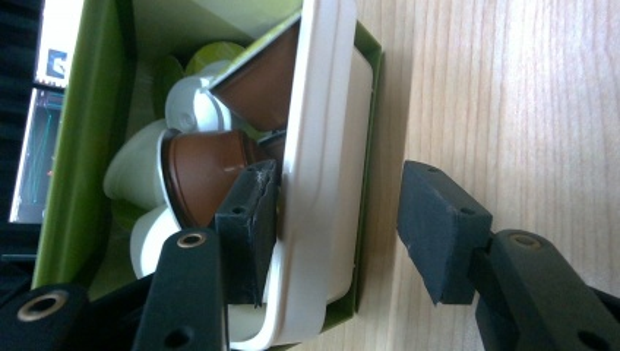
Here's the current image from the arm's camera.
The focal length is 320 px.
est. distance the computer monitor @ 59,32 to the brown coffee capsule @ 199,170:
179.7 centimetres
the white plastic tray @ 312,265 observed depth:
10.6 centimetres
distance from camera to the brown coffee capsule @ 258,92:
11.9 centimetres
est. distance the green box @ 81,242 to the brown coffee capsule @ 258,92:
9.4 centimetres
